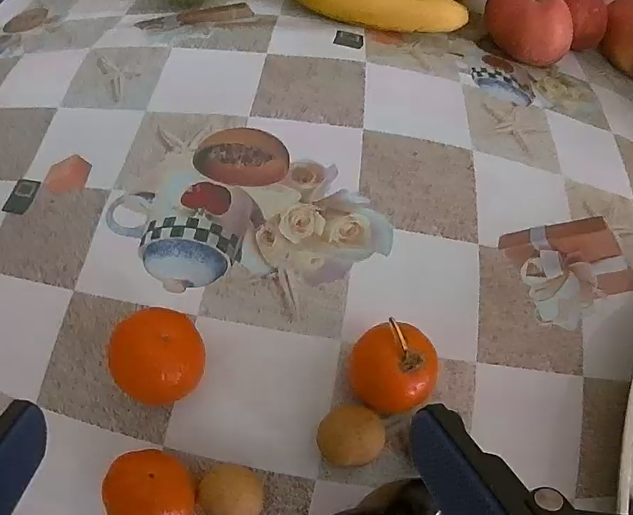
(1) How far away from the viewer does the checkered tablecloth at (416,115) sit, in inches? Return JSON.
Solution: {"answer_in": 9.9}
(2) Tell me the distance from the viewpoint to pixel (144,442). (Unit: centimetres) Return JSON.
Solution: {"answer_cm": 16.4}
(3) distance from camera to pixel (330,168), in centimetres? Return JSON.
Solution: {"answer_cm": 23.2}
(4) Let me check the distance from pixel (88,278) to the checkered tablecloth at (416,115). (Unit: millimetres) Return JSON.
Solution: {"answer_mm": 206}
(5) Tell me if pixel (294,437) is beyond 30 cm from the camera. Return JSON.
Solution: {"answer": false}
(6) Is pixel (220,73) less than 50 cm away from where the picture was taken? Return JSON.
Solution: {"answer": true}
